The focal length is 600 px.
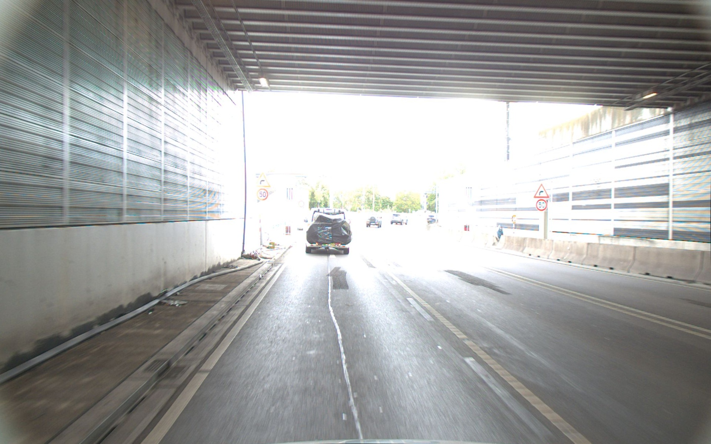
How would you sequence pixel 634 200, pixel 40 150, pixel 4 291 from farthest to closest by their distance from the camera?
pixel 634 200 > pixel 40 150 > pixel 4 291

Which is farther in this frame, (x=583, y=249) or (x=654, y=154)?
(x=583, y=249)

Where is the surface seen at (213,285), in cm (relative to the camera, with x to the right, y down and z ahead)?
(-316, 136, 1283)

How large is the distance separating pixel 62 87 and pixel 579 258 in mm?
20940

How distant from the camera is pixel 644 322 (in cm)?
908

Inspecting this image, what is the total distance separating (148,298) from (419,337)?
4.73 m

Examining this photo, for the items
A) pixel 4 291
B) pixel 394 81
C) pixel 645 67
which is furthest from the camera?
pixel 394 81

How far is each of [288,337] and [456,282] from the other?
786cm

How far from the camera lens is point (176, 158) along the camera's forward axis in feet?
38.2

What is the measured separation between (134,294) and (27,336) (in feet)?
10.8

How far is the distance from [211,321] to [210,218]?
22.6 ft

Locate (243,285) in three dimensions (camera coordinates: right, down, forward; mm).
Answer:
(-2526, 1371, 12790)

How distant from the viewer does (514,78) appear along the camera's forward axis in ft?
55.3

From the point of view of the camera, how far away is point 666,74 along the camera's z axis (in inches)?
635

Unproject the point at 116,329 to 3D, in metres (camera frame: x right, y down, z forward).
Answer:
(-3.19, 1.38, 7.79)

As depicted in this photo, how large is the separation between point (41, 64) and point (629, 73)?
14.5 meters

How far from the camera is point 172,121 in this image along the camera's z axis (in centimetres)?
1140

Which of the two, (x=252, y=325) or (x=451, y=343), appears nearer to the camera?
(x=451, y=343)

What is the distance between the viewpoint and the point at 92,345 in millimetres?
6794

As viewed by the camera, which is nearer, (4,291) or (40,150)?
(4,291)

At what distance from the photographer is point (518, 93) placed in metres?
19.1

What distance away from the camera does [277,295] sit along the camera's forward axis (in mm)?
11820

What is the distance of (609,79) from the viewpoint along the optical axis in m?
16.9
